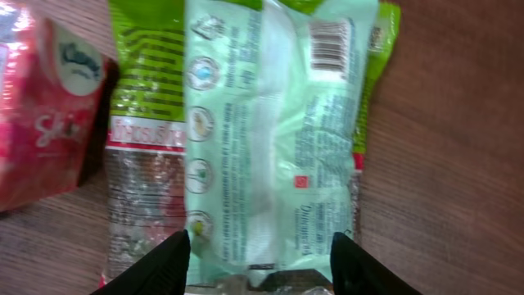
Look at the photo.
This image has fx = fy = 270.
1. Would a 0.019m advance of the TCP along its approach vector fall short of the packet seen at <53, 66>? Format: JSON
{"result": true}
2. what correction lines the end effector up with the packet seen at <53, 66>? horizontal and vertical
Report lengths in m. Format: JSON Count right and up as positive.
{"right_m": -0.078, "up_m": 0.057}
